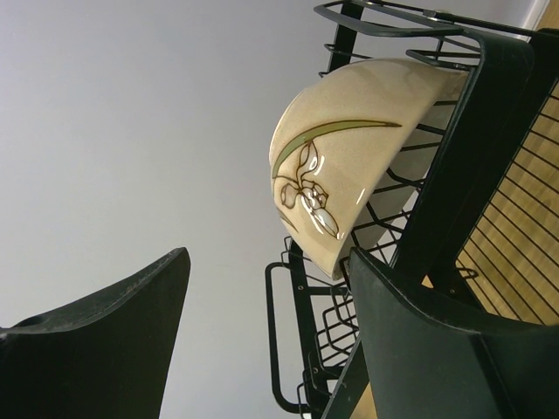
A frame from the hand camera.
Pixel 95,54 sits 16.0 in from the camera.
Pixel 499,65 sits 4.1 in from the camera.
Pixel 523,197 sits 14.4 in from the camera.
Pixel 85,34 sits 15.5 in from the camera.
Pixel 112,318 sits 3.3 in from the camera.
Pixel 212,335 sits 27.4 in from the camera.
